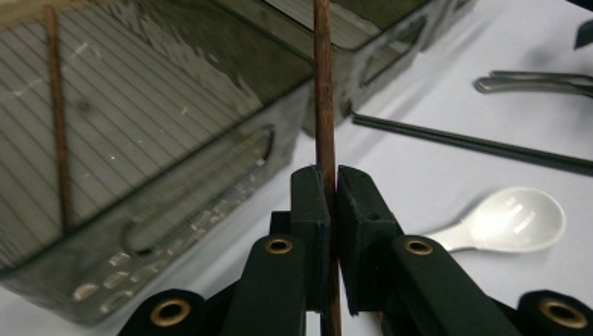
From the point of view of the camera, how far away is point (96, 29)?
27.3cm

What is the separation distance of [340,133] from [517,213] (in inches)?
5.13

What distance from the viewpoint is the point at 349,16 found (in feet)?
1.12

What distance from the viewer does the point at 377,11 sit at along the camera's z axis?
326 millimetres

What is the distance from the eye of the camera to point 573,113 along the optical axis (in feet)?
1.02

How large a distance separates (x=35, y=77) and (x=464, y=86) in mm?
350

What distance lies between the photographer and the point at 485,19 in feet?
1.28

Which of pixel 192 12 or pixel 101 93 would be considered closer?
pixel 192 12

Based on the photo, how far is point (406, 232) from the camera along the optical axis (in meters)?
0.21

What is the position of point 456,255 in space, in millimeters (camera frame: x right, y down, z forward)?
(101, 55, 206)

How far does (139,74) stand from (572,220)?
33.8cm

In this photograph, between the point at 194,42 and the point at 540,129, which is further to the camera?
the point at 540,129

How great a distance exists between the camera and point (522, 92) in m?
0.32

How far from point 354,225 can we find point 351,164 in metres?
0.16

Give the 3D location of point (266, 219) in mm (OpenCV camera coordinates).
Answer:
(-18, 31, 201)

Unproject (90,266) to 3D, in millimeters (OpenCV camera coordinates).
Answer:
(-74, 35, 118)

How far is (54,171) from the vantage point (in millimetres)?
195

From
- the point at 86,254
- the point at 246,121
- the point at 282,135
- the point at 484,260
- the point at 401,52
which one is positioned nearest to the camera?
the point at 86,254

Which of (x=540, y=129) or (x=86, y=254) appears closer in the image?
(x=86, y=254)

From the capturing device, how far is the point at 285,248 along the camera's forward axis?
69mm

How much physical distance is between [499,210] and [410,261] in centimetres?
18.8

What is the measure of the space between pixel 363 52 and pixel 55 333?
0.694 ft

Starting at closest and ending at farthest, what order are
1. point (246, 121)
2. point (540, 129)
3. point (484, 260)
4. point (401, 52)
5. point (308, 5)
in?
point (246, 121), point (484, 260), point (401, 52), point (540, 129), point (308, 5)
